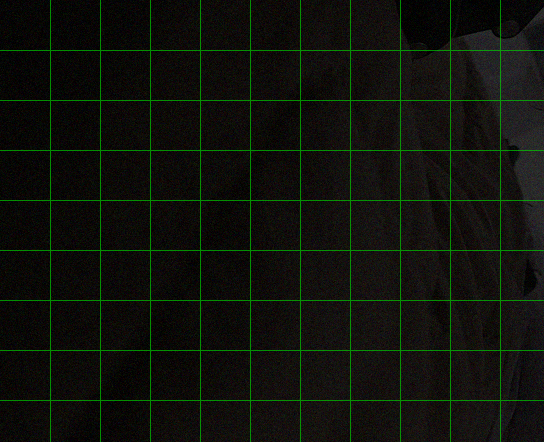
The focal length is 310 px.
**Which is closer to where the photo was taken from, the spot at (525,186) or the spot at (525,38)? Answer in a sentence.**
The spot at (525,38) is nearer.

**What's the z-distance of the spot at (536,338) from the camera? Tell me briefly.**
About 581 mm.

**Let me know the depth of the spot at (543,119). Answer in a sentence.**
It's roughly 1196 mm from the lens.

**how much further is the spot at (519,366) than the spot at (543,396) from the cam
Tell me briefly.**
Roughly 107 mm.

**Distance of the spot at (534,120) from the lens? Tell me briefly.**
Roughly 1239 mm from the viewpoint.

